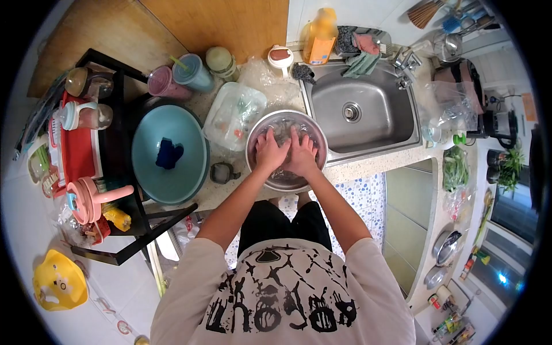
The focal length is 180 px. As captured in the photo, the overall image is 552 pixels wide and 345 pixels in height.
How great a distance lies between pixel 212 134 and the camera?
1.706 ft

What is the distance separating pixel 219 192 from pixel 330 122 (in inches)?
23.66

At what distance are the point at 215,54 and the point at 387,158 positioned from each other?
0.731 meters

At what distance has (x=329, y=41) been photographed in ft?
1.404

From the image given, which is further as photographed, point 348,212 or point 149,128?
point 149,128

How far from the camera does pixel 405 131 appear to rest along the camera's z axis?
2.190 ft

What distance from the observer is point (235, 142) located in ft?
1.984

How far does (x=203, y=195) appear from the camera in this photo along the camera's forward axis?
661 millimetres

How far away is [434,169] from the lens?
650 millimetres

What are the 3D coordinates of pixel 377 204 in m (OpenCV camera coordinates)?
(1.004, 0.339, 1.441)

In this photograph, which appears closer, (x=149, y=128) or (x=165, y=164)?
(x=149, y=128)

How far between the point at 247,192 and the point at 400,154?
2.152 feet

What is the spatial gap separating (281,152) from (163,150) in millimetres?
456

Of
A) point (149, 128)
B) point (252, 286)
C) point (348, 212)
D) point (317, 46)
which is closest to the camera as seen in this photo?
point (252, 286)

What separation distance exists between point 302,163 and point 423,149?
0.643 meters

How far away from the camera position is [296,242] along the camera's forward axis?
54.7 cm

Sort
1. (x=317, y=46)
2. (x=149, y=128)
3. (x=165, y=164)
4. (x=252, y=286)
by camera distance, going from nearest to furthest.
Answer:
(x=252, y=286) → (x=317, y=46) → (x=149, y=128) → (x=165, y=164)

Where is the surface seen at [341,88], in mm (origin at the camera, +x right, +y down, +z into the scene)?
(348, -400, 771)

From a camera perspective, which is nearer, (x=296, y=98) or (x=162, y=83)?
(x=162, y=83)

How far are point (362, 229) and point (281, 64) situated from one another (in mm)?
506

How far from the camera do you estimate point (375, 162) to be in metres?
0.625

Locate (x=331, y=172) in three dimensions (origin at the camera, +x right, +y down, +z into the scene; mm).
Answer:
(224, 16, 638)

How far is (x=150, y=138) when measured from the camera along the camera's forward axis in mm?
569
